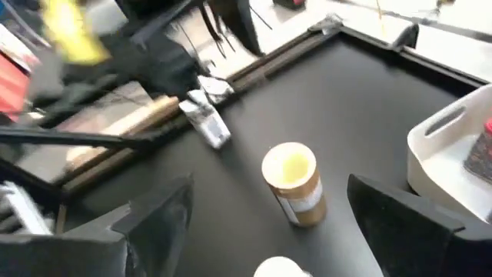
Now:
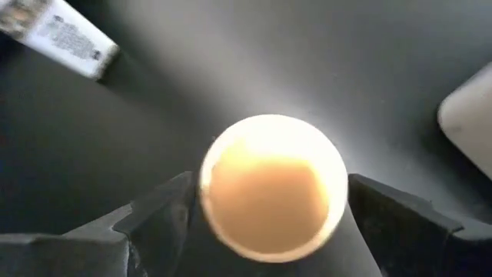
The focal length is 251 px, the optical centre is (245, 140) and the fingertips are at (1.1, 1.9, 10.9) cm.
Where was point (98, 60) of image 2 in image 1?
[220, 139]
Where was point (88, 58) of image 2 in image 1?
[217, 137]
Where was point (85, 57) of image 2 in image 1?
[216, 136]
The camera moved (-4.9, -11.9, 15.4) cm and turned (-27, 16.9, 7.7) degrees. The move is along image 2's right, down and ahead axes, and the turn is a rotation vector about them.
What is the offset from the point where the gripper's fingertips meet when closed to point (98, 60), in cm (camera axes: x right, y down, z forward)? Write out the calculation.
Same point in image 1: (220, 139)
Lens distortion: small
With the camera's turn undone = (220, 139) rotated by (27, -16.9, -7.7) degrees = (122, 15)
Shift in y = 15 - 60 = -45 px
Pixels from centre = 15 - 140 = -125 px
Depth = (focal length · move down - pixels from centre · move ahead) / shift = (251 · (-11.9) - (-125) · 15.4) / (-45) = (-2986.9 - (-1925)) / (-45) = -1061.9 / (-45) = 23.6 cm
Right of the camera ≈ -14.0 cm
Down from the camera ≈ -7.5 cm
Offset = (right, down, depth) - fingertips = (-14.0, -7.5, 23.6) - (1.1, 1.9, 10.9) = (-15.1, -9.4, 12.7) cm
Would closing now pinch that exact spot? no
